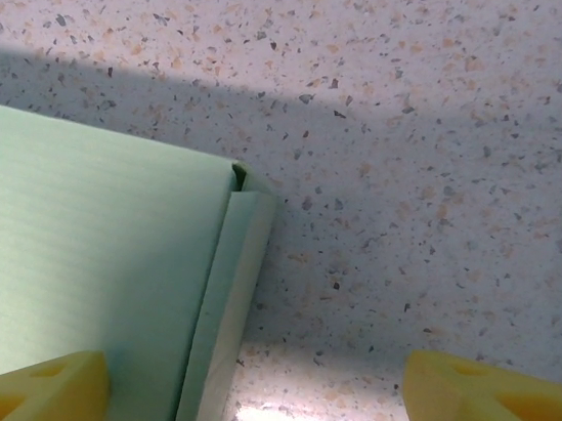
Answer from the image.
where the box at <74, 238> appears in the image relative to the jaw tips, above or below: above
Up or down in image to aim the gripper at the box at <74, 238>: up
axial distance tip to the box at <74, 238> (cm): 2.0
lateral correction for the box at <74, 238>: left
